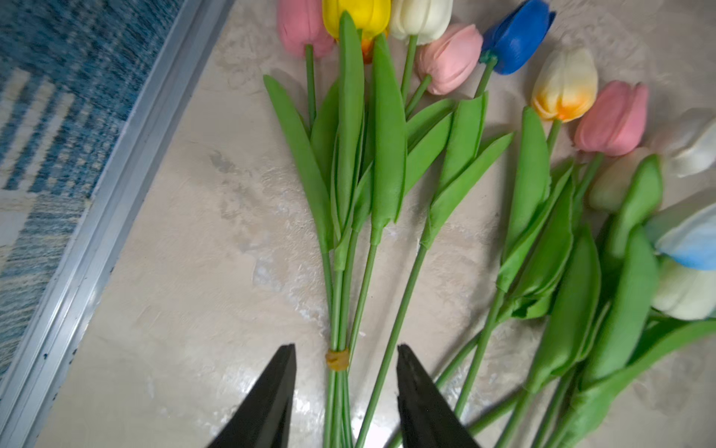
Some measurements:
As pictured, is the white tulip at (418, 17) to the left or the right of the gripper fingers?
right

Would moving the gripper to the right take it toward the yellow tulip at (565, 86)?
Yep.

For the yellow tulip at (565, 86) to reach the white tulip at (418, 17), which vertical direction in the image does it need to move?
up

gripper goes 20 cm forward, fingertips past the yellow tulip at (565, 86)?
Yep.

